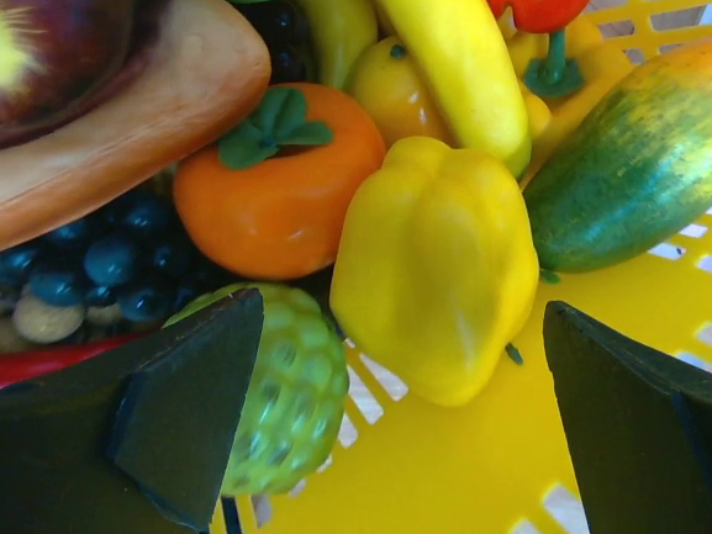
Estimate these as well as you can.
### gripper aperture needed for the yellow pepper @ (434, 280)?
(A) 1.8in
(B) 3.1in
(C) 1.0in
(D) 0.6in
B

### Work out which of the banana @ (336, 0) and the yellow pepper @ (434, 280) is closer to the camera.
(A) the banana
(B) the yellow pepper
B

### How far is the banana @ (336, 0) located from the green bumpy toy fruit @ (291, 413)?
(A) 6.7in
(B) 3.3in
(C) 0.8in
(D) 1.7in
A

